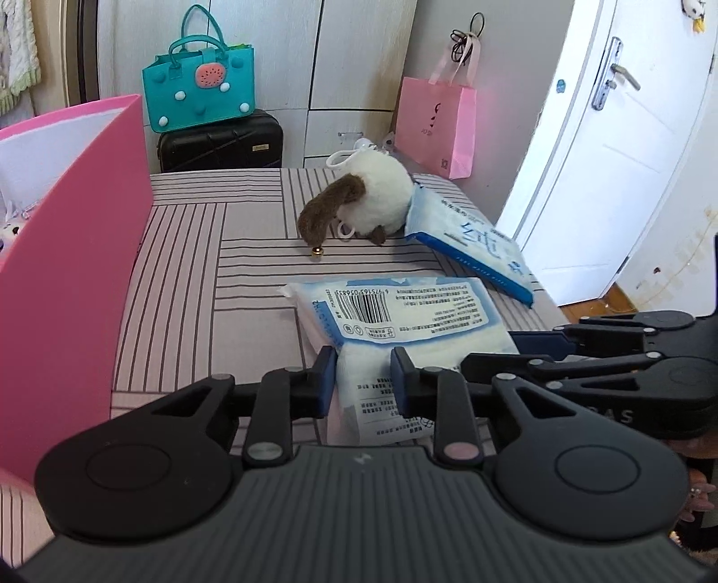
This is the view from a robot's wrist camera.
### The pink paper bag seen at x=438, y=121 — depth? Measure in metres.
0.852 metres.

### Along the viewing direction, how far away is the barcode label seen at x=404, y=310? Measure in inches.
7.3 inches.

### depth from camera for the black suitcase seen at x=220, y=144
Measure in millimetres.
773 millimetres.

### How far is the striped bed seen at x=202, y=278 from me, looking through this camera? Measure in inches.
8.7 inches.

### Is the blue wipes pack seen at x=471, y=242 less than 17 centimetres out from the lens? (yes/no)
No.

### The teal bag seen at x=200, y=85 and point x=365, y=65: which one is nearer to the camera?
The teal bag seen at x=200, y=85.

